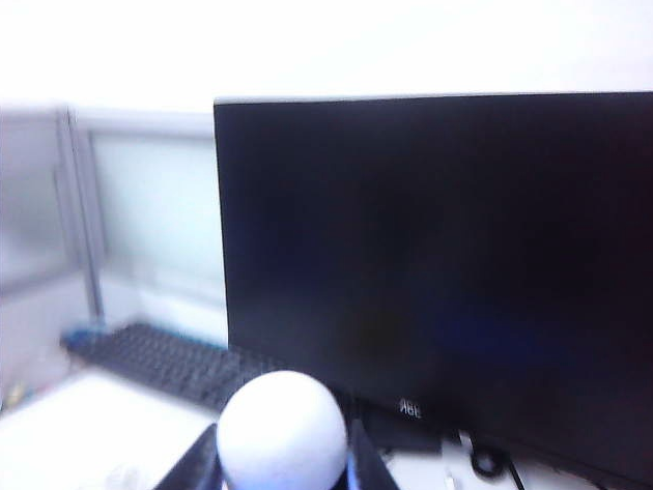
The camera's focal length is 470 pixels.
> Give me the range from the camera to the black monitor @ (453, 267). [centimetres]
42.9
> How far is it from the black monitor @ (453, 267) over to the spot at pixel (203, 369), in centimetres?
43.9
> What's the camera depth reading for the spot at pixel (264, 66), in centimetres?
63.9
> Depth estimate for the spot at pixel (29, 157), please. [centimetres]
81.8
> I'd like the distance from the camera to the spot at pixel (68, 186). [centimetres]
88.7
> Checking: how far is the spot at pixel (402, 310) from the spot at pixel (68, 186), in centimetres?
71.5
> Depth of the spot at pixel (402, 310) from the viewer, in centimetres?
47.1
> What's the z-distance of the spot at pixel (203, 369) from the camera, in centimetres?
70.6
